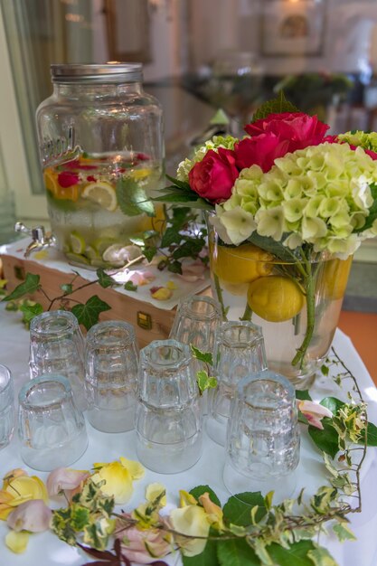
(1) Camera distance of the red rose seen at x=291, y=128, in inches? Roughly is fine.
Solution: 32 in
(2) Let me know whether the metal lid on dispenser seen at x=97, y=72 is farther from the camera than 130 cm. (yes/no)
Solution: No
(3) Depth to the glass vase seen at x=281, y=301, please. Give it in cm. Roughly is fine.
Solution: 87 cm
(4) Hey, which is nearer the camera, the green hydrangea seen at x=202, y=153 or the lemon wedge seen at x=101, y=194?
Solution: The green hydrangea
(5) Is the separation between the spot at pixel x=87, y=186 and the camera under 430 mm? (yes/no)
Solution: No
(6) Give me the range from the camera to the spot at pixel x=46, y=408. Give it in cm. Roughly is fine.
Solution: 81 cm
